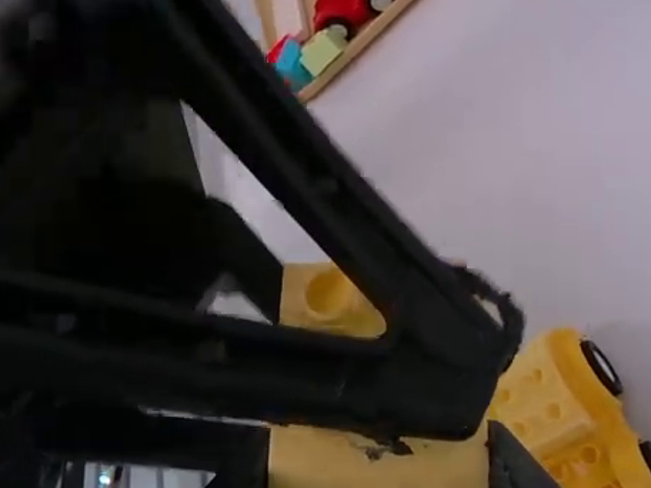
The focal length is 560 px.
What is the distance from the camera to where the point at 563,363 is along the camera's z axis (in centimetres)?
22.5

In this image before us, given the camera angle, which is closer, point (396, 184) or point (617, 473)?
point (617, 473)

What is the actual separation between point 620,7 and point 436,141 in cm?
13.3

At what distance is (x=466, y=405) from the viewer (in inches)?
2.46

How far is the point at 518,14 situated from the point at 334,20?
16.5 cm

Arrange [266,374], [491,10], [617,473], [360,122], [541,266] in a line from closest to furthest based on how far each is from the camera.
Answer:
[266,374] → [617,473] → [541,266] → [491,10] → [360,122]

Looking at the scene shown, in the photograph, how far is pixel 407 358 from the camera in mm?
63

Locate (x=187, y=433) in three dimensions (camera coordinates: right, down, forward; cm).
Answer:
(-2.7, 3.8, 11.4)

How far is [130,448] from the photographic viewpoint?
0.113m

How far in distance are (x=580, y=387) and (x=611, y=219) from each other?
3.68 inches

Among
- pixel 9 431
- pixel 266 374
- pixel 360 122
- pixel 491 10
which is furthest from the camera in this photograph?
pixel 360 122

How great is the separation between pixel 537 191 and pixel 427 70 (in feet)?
0.482

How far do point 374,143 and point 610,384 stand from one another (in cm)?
24.7

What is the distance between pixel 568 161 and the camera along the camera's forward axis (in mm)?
295

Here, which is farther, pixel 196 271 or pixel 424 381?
pixel 196 271

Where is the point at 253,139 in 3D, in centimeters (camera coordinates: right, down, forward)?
(-0.9, -1.3, 7.1)

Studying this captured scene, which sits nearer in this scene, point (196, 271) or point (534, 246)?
point (196, 271)

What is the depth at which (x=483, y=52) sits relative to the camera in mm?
372

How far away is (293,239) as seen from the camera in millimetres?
439

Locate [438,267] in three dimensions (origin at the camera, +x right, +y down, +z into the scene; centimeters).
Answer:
(1.4, 0.3, 6.8)

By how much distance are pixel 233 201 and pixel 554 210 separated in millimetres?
311

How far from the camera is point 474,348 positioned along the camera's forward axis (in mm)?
66

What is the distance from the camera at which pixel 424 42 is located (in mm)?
419
